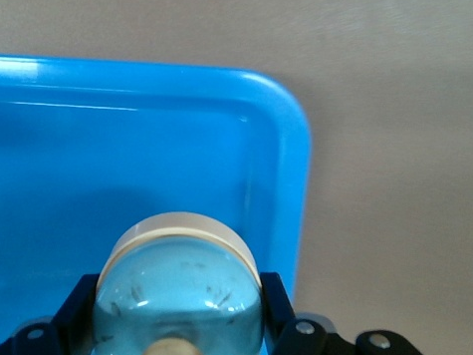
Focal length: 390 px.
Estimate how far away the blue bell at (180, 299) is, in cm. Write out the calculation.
True size ≈ 5.4 cm
Edge pixels: (96, 299), (261, 299)
Size in the image = 261 - 96 = 165 px
Distance from the camera = focal length * true size / size in the image = 390 * 5.4 / 165 = 12.8 cm
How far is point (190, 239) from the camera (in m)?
0.130
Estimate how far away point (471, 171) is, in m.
0.215
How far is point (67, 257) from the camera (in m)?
0.224
